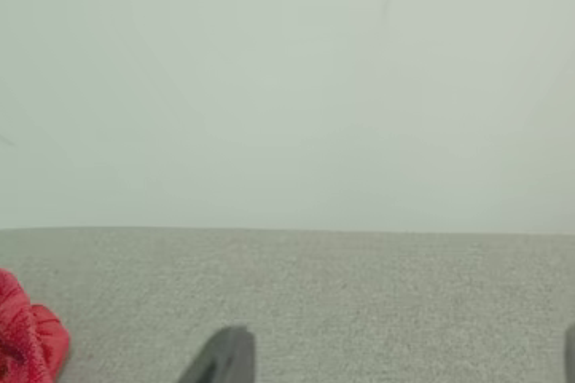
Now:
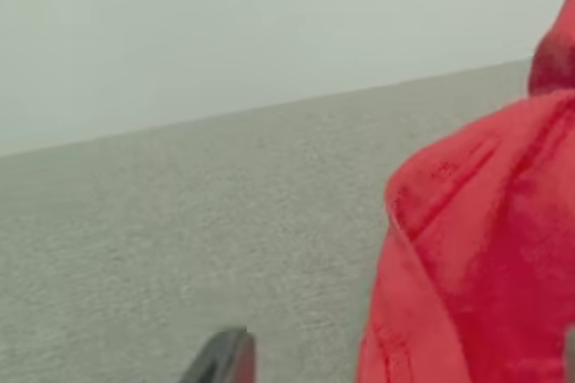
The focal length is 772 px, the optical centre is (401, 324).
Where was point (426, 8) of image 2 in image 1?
out of view
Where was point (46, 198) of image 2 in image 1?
[506, 281]
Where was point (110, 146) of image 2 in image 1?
[546, 248]
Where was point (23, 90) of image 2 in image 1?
[442, 179]
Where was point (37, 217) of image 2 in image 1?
[503, 295]
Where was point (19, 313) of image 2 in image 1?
[509, 369]
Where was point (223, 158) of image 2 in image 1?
out of view
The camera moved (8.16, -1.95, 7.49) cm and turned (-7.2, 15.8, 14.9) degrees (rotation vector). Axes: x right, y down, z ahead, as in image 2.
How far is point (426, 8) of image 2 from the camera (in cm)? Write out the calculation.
Same point in image 1: out of view, so can't triangulate
Depth ≈ 60.7 cm
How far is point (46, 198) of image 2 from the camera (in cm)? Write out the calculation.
Same point in image 1: (506, 281)
Lens distortion: small
Corrected for the turn = (506, 281) rotated by (7.2, -15.8, -14.9) degrees = (266, 184)
Parallax in x = 266 − 46 = 220 px
Pixels from centre = 266 − 401 = -135 px
Depth = (focal length × move right − pixels from centre × move ahead) ÷ parallax = (772 × 8.16 − (-135) × 7.49) ÷ 220 = (6299.52 − (-1011.15)) ÷ 220 = 7310.67 ÷ 220 = 33.2 cm
